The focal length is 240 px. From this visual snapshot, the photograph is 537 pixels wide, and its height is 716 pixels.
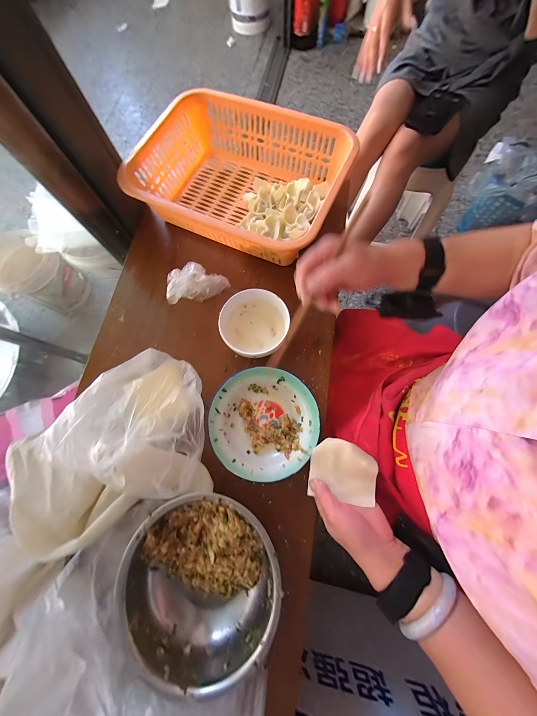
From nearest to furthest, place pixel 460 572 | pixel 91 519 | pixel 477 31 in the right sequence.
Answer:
pixel 460 572, pixel 91 519, pixel 477 31

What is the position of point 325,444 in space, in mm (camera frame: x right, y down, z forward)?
(84, 128, 353)

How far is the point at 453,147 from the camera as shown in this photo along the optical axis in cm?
62.4

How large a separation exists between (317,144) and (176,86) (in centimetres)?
175.7

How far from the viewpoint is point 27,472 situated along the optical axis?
0.35 meters

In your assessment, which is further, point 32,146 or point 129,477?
point 32,146

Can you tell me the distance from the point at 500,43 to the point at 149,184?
2.899 ft

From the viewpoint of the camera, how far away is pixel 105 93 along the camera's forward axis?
157.7 centimetres

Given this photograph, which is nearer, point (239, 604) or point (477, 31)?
point (239, 604)

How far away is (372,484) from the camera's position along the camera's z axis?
0.32m

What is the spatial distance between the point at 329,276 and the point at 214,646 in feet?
1.56

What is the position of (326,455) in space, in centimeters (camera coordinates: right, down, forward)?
(8.5, 14.3, 34.9)

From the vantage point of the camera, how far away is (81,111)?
375 mm

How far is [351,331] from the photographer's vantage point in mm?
585

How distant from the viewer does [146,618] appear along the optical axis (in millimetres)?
306

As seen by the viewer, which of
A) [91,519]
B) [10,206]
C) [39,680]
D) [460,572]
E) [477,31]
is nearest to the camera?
[460,572]

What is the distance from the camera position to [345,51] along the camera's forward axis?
5.071ft

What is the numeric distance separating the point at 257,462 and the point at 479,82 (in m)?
1.03

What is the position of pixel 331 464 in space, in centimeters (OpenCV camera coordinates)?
(9.1, 15.4, 34.5)

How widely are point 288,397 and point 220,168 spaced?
552mm

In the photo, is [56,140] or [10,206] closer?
[56,140]

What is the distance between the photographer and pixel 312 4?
1.38m

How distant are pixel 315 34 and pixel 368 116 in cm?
177.8
